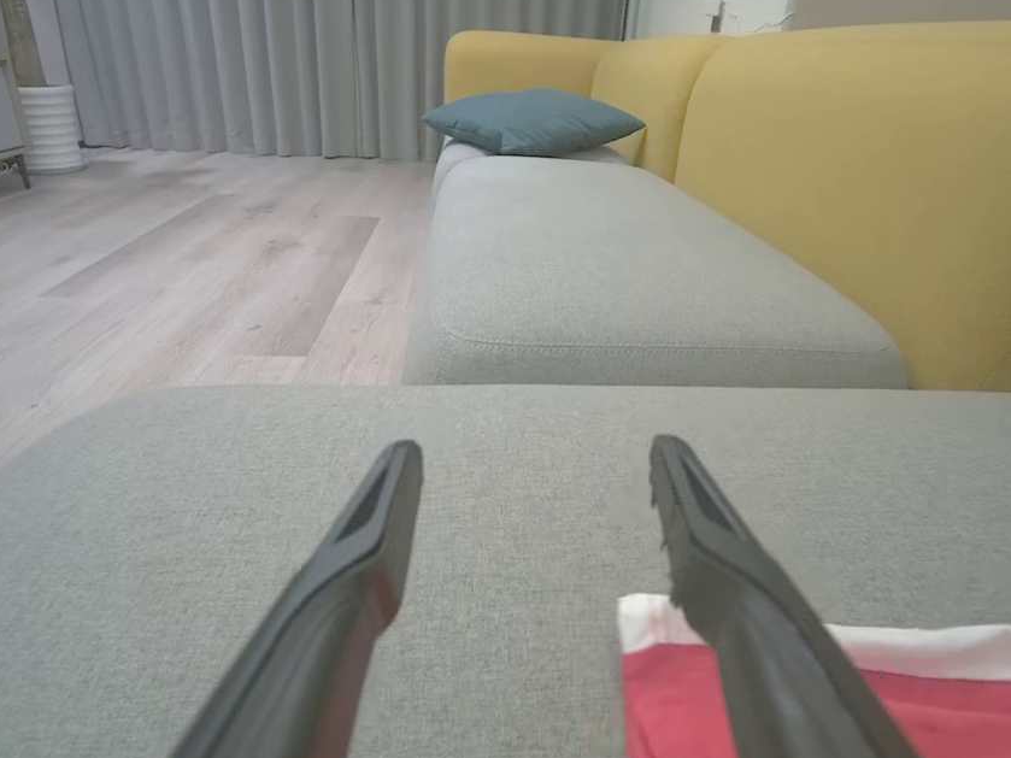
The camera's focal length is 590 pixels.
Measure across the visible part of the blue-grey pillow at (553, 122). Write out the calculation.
True size: about 63.3 cm
Endpoints: (425, 122), (641, 122)
Apparent size = 641 - 425 = 216 px
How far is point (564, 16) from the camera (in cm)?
320.0
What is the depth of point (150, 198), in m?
2.33
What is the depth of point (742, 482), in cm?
32.9
